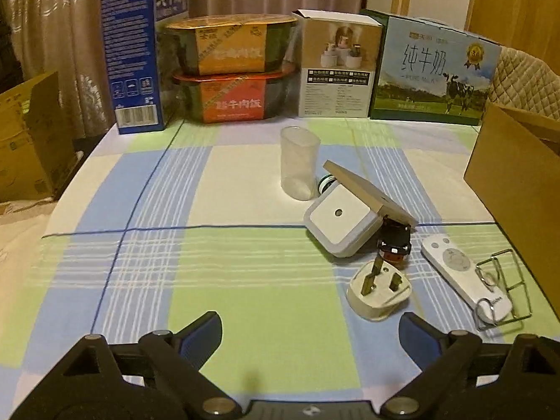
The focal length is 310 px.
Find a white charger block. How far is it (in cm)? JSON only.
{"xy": [338, 219], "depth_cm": 29.5}
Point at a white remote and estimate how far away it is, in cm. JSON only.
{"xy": [449, 260], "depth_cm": 29.2}
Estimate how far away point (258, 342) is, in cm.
23.1
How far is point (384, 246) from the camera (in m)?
0.291
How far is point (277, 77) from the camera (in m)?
0.441
